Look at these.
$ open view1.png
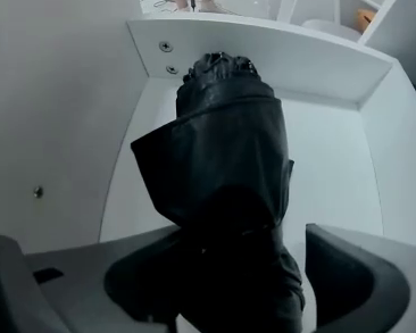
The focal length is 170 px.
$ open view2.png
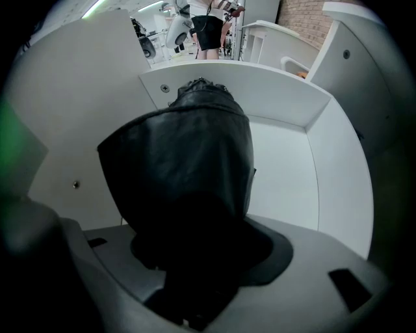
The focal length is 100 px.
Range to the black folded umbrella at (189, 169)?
Approximately 0.068 m.
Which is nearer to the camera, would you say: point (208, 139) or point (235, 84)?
Point (208, 139).
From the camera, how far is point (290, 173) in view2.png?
Approximately 0.113 m.
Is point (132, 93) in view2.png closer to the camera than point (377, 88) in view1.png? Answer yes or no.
Yes.
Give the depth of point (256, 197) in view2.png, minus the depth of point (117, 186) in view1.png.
-0.055 m.
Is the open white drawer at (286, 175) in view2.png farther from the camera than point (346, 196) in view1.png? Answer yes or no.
No.
